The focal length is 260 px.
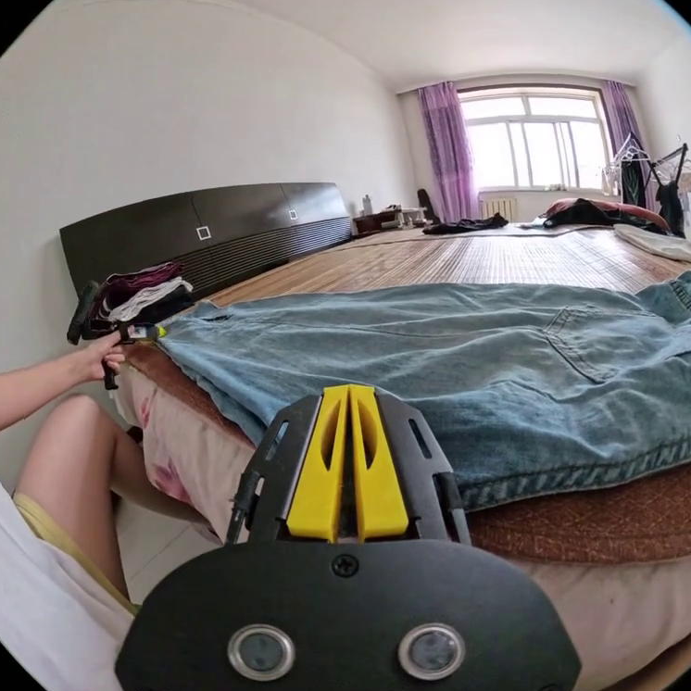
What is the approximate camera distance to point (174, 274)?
1120 mm

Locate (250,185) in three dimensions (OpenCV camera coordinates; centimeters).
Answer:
(-82.3, -138.8, 197.1)

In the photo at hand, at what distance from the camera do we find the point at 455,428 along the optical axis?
180 mm

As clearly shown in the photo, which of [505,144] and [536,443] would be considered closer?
[536,443]

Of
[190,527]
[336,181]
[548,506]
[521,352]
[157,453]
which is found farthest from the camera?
[336,181]

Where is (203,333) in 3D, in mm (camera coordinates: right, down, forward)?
(-345, -31, 587)

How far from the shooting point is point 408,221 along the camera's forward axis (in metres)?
3.179

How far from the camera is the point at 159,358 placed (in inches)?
21.00

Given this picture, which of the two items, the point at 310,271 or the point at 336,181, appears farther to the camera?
the point at 336,181

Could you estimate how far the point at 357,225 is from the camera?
329.6 centimetres

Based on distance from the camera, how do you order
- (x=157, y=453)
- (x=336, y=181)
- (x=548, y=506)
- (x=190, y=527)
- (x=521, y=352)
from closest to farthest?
(x=548, y=506) < (x=521, y=352) < (x=157, y=453) < (x=190, y=527) < (x=336, y=181)

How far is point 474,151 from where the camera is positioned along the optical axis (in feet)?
13.184

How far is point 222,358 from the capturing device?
406 mm

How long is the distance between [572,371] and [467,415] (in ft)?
0.405

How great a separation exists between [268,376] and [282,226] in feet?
7.621

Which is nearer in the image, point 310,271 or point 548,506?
point 548,506

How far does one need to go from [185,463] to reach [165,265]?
1.203m

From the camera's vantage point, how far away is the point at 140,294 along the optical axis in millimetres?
937

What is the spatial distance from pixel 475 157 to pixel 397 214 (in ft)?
9.876

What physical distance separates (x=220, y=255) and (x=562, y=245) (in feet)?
6.823

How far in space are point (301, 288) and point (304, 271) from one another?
1.228 feet

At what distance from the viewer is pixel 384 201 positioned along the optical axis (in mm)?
3909

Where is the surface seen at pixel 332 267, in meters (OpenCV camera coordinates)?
(-0.056, -0.349, 1.147)
